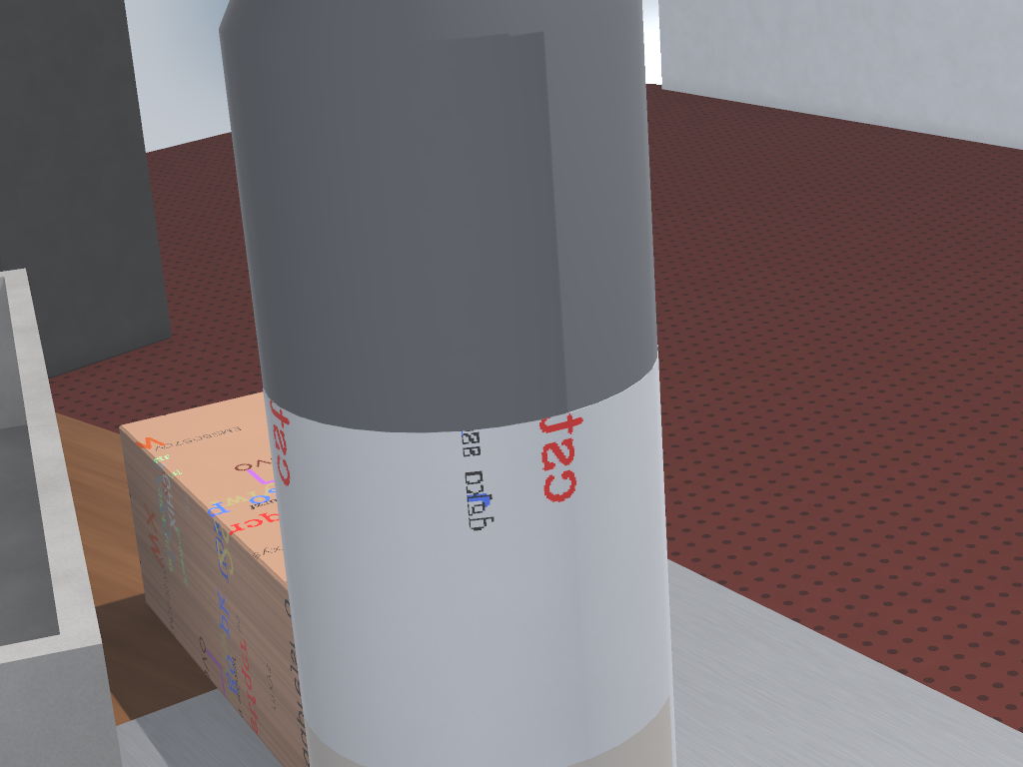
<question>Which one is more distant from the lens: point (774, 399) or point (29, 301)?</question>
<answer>Probably point (774, 399).</answer>
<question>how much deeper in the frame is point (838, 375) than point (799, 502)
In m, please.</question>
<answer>0.51m.</answer>
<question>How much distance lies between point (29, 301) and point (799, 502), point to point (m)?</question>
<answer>Estimated: 1.99m.</answer>
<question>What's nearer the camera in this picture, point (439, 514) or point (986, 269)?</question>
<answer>Closer: point (439, 514)</answer>
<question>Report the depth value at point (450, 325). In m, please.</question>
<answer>I'd estimate 0.34m.</answer>
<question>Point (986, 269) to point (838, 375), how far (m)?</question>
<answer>It comes to 0.72m.</answer>
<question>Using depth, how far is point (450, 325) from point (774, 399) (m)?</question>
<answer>roughly 2.75m</answer>
